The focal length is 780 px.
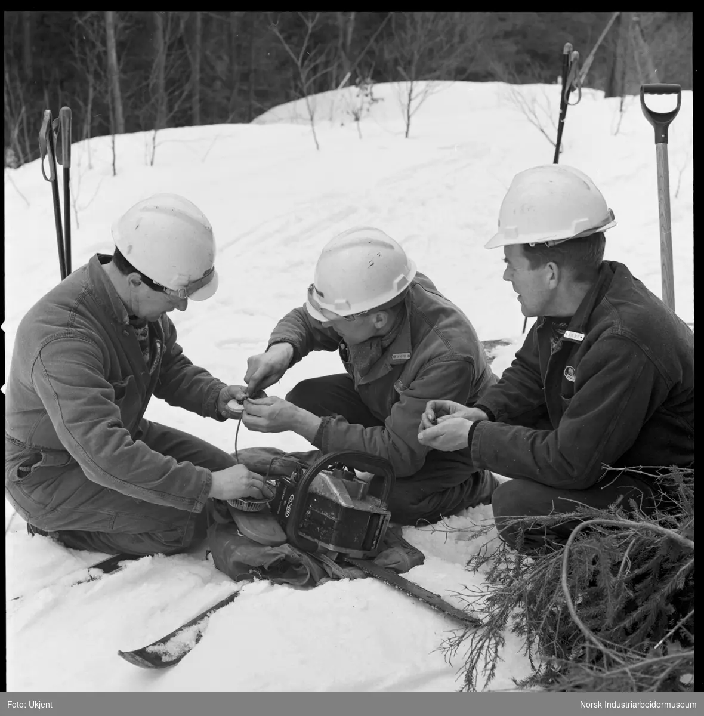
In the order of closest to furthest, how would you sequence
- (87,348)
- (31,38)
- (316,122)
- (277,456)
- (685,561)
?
(685,561) → (87,348) → (277,456) → (316,122) → (31,38)

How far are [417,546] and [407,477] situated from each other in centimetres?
32

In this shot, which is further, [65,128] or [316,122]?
[316,122]

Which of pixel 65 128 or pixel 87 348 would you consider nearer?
pixel 87 348

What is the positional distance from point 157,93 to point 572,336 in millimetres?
11997

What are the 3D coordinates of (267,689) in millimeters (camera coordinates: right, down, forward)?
(-253, 992, 2320)

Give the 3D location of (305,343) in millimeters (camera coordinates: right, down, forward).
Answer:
(-234, -70, 3877)

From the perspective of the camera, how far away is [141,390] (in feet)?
10.7

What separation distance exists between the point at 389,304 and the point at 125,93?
36.7ft

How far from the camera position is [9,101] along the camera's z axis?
42.6 feet

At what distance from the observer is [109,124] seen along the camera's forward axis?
46.0ft

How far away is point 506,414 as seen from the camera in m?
3.29

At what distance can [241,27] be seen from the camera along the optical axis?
13.2m

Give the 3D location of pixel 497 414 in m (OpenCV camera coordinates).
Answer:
(0.61, 0.24, 3.26)

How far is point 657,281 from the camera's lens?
679 cm

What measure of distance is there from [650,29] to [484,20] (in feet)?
8.34

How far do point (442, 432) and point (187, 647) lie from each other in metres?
1.20

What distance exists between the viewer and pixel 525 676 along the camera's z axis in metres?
2.45

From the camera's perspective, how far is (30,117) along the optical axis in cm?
1401

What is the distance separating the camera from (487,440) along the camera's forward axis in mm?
2863

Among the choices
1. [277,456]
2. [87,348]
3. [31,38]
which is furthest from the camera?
[31,38]

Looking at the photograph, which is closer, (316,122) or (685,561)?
(685,561)

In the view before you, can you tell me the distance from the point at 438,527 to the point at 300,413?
817 mm
